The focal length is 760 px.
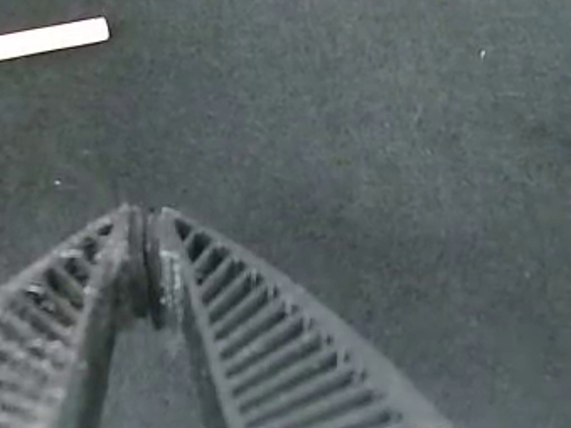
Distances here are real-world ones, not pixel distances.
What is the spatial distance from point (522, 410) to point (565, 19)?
0.337 feet

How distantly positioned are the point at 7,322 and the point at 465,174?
0.125 metres

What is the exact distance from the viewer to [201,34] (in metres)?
0.189

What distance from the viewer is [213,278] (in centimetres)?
11.5

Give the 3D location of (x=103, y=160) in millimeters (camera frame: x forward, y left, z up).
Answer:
(175, 42, 12)

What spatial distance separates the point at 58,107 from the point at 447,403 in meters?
0.111

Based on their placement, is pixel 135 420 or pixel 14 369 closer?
pixel 14 369

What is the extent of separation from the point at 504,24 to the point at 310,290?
0.091 metres

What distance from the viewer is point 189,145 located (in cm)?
18.1

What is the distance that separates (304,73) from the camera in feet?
0.630

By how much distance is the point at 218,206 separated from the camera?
0.586 ft

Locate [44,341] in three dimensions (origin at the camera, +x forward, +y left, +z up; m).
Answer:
(0.099, 0.031, -0.017)

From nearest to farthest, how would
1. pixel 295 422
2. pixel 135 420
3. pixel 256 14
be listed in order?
pixel 295 422
pixel 135 420
pixel 256 14

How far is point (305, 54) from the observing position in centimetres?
19.3

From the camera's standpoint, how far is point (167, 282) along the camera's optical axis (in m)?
0.123

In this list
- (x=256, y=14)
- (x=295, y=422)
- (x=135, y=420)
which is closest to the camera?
(x=295, y=422)

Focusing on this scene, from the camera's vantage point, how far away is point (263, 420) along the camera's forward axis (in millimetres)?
92

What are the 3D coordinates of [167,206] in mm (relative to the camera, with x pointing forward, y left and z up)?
(176, 27, 2)

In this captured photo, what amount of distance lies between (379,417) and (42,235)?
0.332 ft

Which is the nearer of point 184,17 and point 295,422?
point 295,422

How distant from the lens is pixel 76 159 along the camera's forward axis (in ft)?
0.571

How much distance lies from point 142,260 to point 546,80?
0.416ft
